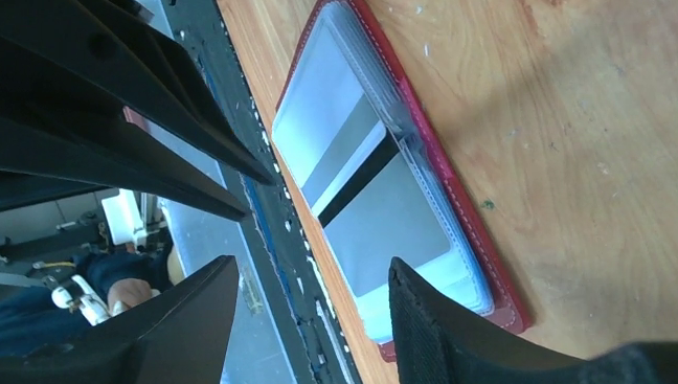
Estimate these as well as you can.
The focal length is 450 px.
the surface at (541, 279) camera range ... 14.4cm
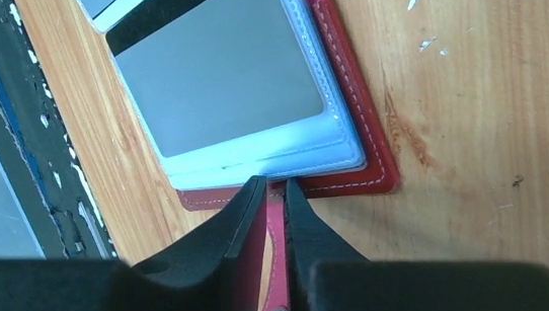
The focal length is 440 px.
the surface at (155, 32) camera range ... 14.7cm
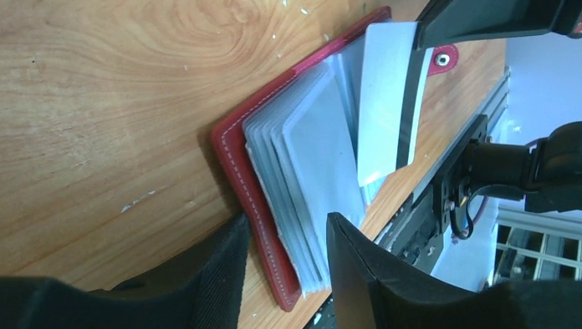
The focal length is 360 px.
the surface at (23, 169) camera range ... 8.8cm
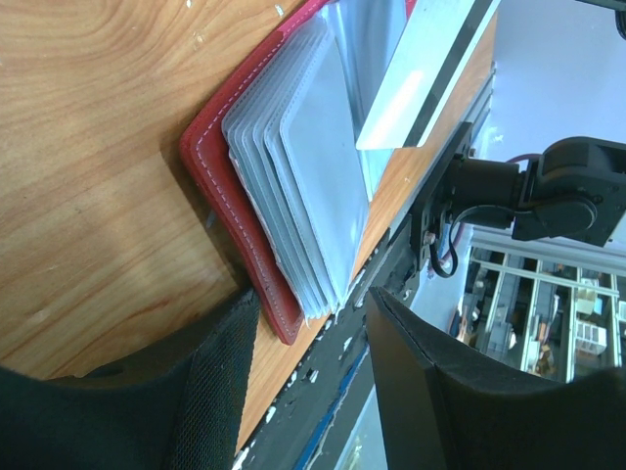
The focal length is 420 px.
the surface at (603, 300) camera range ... 451.8cm
